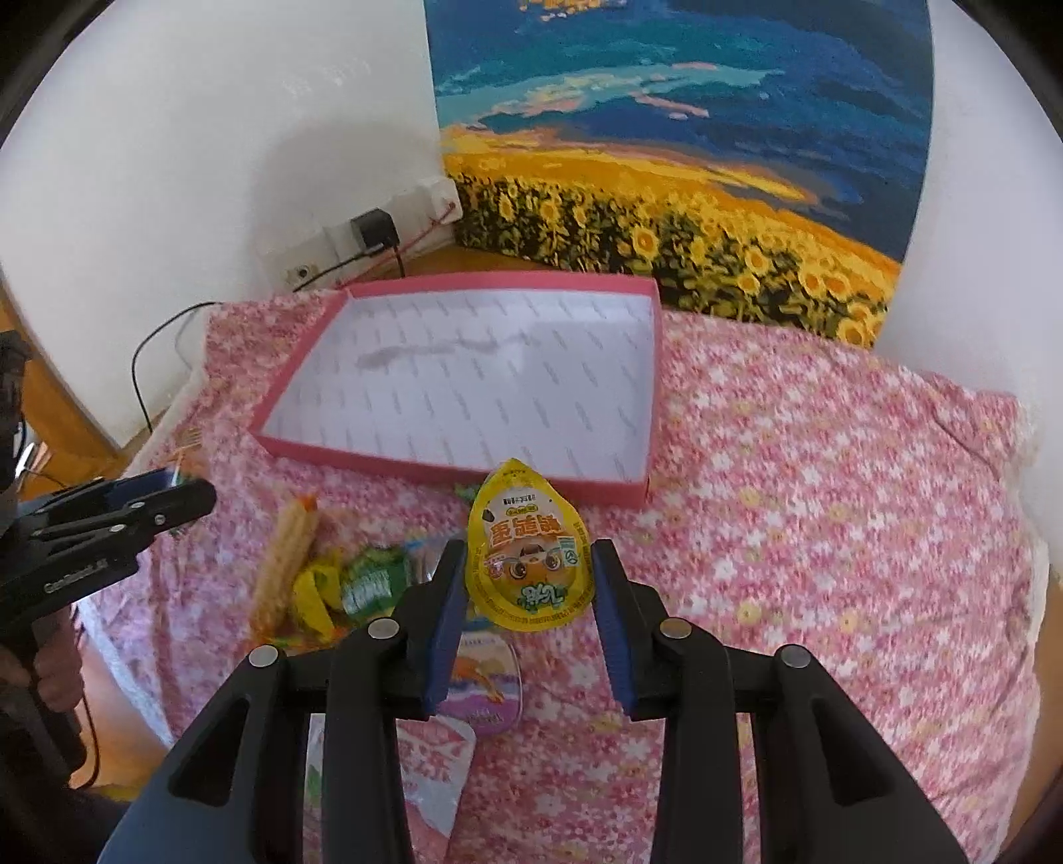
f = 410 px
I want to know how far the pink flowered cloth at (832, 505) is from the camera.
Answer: 19.5 centimeters
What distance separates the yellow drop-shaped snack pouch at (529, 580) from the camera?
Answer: 10.4 centimeters
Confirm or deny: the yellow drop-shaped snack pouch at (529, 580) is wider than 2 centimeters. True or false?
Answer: true
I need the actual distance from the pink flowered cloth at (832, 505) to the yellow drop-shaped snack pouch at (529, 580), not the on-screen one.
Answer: 20.1 centimeters
